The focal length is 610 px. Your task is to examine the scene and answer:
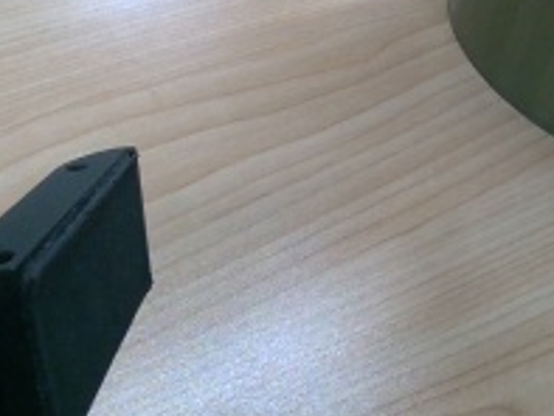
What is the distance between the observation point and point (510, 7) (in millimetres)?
186

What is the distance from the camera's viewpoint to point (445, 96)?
205mm

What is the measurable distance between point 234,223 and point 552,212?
95 millimetres

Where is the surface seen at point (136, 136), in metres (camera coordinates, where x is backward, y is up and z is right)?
(-0.188, 0.022, -0.042)

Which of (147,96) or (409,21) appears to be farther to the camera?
(409,21)

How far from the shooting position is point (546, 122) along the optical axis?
0.194 metres

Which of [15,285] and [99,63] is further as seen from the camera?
[99,63]

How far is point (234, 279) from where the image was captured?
16.0 centimetres

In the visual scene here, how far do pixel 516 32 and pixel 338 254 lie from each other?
93mm

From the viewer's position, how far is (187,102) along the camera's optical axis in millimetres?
198

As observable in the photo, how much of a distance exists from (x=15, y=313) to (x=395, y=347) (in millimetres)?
100

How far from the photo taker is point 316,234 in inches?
6.65

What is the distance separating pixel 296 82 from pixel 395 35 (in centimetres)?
4.7

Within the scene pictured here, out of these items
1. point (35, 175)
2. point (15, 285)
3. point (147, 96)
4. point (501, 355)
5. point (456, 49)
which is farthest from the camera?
point (456, 49)

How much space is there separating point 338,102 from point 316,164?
29 mm

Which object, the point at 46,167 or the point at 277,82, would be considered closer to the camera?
the point at 46,167

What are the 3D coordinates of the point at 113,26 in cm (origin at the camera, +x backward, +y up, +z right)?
(-21.8, 6.4, -5.6)

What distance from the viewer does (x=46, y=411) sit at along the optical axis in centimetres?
7.7

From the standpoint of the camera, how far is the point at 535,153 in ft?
0.627

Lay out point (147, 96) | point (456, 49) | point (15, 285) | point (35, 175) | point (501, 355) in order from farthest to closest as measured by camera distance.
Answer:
point (456, 49), point (147, 96), point (35, 175), point (501, 355), point (15, 285)

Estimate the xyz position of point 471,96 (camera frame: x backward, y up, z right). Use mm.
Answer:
(-205, 39, 67)

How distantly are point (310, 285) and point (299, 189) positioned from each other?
1.25 inches

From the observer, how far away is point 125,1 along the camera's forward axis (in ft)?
0.746
